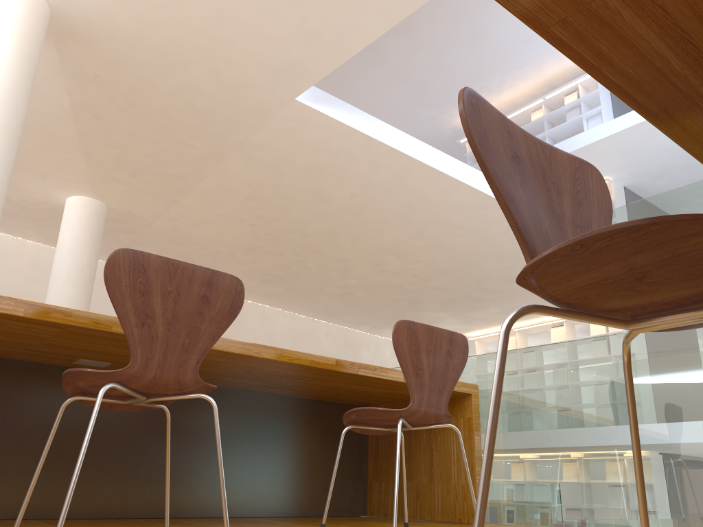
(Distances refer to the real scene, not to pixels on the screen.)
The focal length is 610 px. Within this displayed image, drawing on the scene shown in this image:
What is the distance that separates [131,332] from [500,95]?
1101cm

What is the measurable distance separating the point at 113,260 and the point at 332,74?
9666 mm

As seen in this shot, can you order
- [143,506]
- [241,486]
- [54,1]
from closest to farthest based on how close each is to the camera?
[143,506] < [241,486] < [54,1]

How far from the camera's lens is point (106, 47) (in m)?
4.43

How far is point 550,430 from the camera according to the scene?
263 centimetres

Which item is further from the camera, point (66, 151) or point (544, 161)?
point (66, 151)

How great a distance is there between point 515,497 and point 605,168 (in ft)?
25.1

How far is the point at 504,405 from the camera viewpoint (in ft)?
9.25

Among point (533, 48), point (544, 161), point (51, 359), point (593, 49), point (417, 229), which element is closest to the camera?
point (593, 49)

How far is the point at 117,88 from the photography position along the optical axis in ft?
15.9

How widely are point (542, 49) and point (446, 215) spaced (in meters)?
5.11

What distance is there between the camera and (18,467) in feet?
7.26

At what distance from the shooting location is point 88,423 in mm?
2401

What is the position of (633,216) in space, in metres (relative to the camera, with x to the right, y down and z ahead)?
(3.67, -0.61, 7.92)

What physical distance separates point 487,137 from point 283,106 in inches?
176

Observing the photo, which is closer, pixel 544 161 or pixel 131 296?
pixel 544 161

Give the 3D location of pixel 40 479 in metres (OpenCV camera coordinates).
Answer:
(-1.15, 0.80, 2.25)

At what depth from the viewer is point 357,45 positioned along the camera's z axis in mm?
4483

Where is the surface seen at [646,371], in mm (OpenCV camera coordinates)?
(1166, 428, 2408)

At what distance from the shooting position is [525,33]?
9.74m

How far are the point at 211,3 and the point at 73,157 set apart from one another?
255 cm

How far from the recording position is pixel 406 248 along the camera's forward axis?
7550 millimetres

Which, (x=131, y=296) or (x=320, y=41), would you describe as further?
(x=320, y=41)
